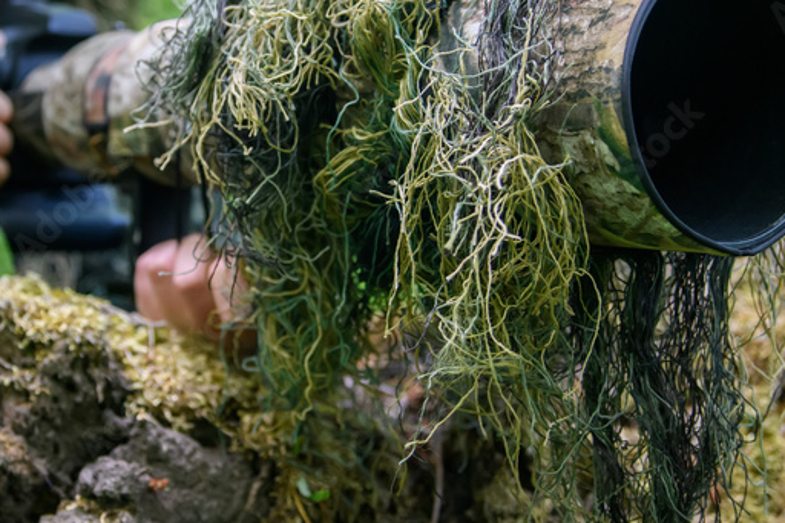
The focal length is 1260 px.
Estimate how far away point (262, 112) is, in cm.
39.5
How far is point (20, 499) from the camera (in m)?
0.441
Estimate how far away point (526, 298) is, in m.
0.357
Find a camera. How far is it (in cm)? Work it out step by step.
Position in the image: (62, 194)
Edge pixels: (0, 0), (117, 301)
Apparent size = √((117 - 0)² + (301 - 0)²) = 323 px
True size ≈ 16.0 cm
Depth = focal length × true size / apparent size = 1260 × 16.0 / 323 = 62.4 cm
